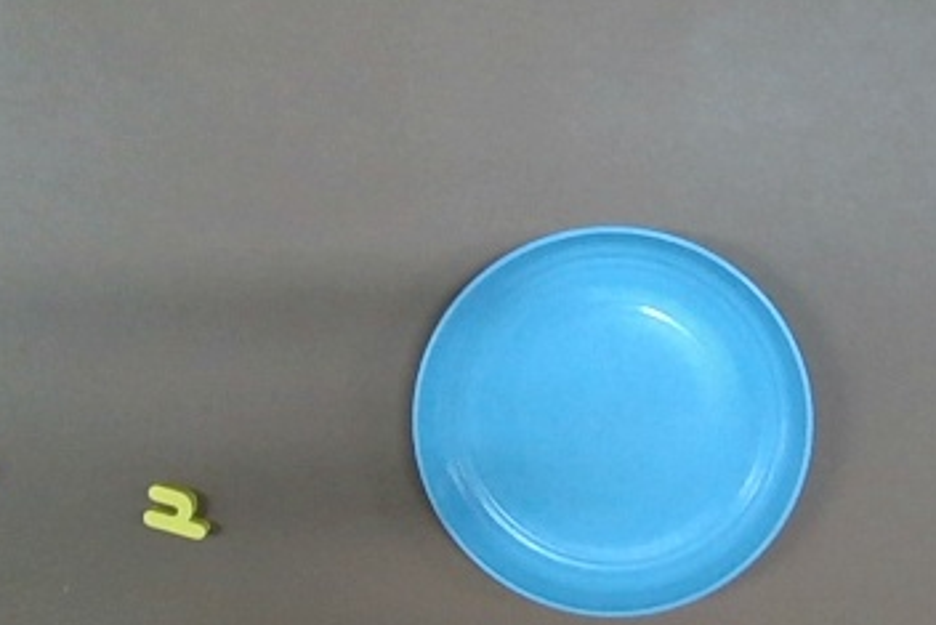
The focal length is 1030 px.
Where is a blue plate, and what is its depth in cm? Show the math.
Position in the image: (615, 397)
Endpoints: (473, 281), (751, 560)
Apparent size = sqrt((751 - 473)^2 + (560 - 281)^2) = 394 px
Physical size ≈ 19.7 cm
Depth = focal length * physical size / apparent size = 1030 * 19.7 / 394 = 51.5 cm
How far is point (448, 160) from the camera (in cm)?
51.4
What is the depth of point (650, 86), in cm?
50.6
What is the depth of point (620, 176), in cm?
51.4
